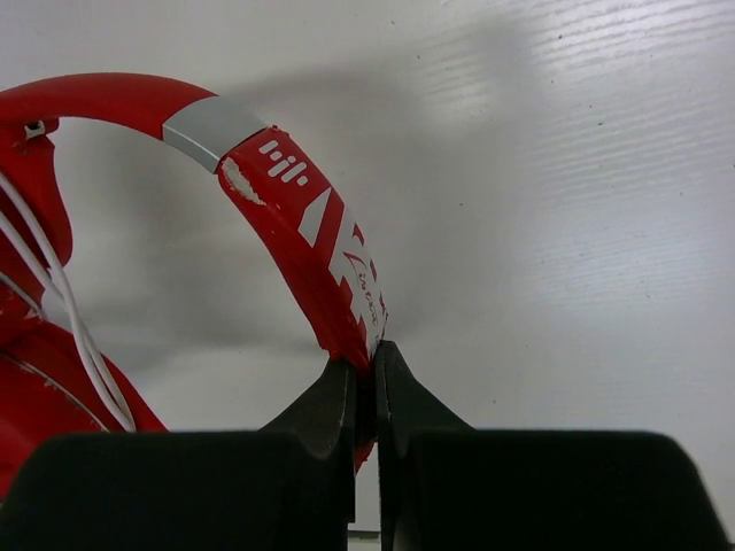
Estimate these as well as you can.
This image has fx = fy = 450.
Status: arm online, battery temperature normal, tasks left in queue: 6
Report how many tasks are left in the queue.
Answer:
There are 6 tasks left in the queue.
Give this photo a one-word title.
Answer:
Headphones
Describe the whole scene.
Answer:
A dark two-fingered gripper at the bottom of the view is pinching the band of a pair of red headphones. The band has a silver section, white markings and some worn, peeling patches, and a white cable hangs near the red parts on the left. Behind them is a plain, pale, slightly shiny surface with small specks.
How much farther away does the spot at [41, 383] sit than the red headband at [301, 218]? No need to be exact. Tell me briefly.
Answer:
That's about 70 mm.
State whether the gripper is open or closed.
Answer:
Nearly closed, gripping something
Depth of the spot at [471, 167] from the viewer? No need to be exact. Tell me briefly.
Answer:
229 mm from the camera.
